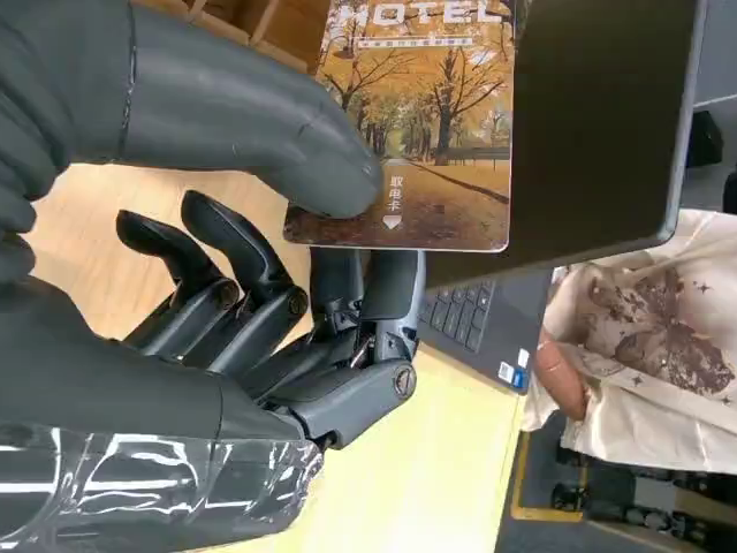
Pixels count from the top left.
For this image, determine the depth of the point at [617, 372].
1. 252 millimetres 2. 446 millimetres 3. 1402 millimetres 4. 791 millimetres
4
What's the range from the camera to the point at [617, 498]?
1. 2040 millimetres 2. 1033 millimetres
1
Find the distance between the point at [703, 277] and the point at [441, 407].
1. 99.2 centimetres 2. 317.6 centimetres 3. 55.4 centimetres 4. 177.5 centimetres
3
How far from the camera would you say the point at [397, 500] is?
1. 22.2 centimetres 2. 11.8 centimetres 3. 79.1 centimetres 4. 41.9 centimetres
4
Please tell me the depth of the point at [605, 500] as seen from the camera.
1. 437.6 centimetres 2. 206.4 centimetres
2
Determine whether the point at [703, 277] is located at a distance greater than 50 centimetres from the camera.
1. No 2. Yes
2
